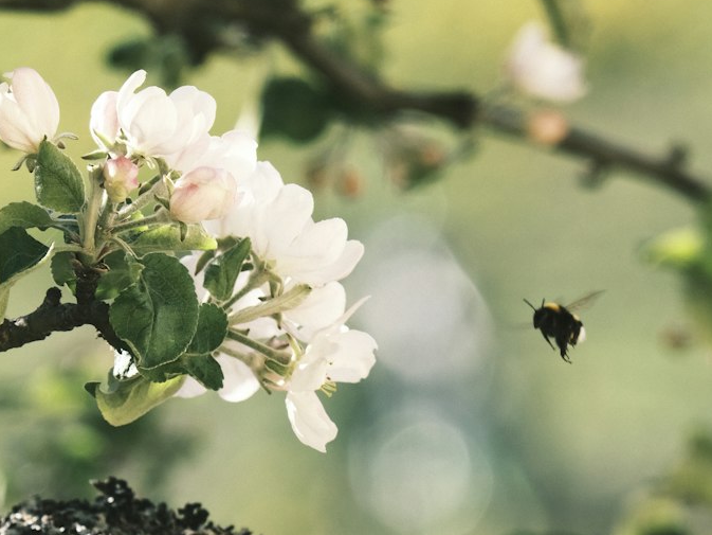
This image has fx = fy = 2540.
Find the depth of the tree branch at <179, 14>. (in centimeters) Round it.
111 cm
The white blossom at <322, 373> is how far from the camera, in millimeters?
691 mm
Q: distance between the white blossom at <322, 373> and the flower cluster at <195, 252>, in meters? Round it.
0.05 m
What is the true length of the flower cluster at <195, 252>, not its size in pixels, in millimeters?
129 mm
